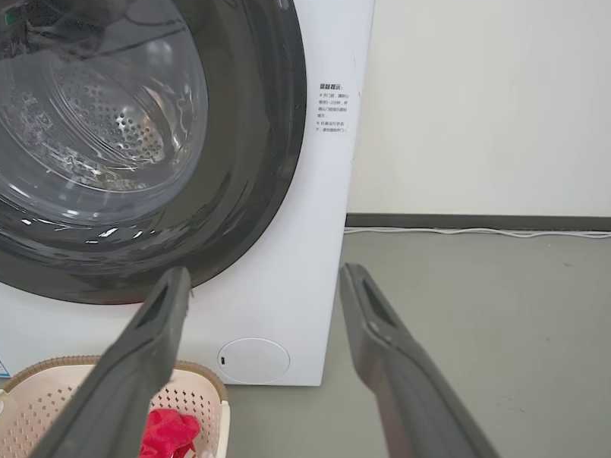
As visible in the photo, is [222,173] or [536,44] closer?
[222,173]

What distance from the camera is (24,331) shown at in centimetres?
52.6

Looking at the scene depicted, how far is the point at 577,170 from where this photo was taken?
105.4 cm

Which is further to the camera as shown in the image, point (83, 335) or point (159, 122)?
point (83, 335)

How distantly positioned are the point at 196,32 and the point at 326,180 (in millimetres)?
201

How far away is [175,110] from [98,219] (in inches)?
6.53

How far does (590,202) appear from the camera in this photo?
111.1 centimetres

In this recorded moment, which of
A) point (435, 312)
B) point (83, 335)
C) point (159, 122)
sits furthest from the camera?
point (435, 312)

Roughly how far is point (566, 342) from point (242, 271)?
2.266ft

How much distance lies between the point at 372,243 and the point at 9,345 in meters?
0.85

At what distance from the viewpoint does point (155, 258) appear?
444 millimetres

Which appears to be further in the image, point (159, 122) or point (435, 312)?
point (435, 312)

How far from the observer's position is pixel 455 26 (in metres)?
0.84

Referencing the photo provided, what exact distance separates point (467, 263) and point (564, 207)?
1.146 ft

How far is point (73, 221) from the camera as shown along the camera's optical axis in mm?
432

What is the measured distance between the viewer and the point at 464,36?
85.6 cm

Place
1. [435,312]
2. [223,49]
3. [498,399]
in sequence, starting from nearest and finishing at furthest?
[223,49], [498,399], [435,312]

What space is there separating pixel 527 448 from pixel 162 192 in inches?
25.74

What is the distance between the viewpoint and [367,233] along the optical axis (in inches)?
43.19

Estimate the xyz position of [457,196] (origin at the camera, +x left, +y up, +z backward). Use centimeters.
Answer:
(-40.7, 8.6, -107.1)

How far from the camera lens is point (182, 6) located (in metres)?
0.33

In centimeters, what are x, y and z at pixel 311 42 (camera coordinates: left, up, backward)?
(-0.5, 17.6, -36.2)

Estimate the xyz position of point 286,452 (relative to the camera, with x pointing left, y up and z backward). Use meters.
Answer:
(0.028, -0.337, -0.549)
